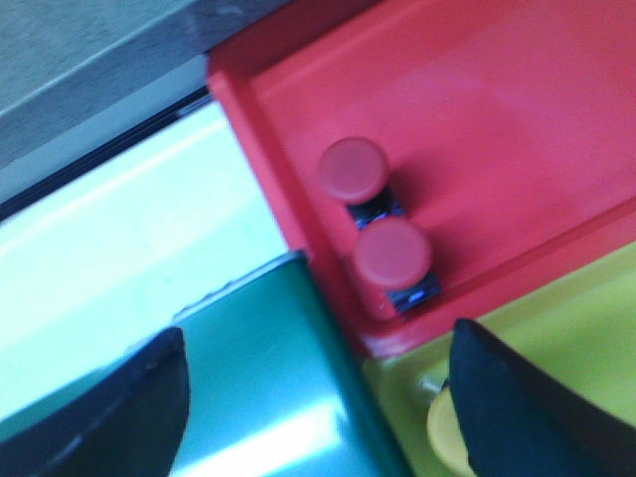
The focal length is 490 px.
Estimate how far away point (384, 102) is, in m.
0.344
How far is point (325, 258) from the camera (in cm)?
30.7
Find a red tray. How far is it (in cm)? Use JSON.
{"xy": [498, 104], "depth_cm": 32.2}
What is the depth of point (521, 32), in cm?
33.2
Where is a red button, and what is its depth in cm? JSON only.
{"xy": [392, 252], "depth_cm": 23.6}
